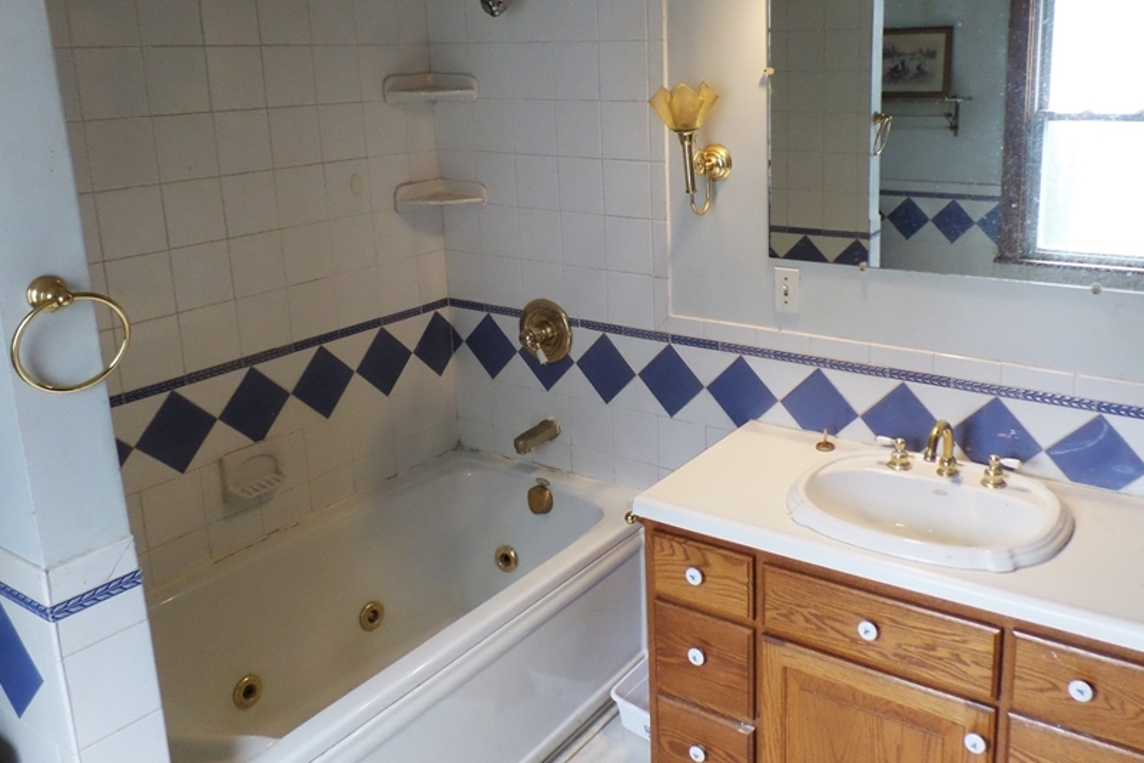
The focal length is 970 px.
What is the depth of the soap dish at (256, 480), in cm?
255.3
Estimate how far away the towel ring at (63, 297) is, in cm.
131.8
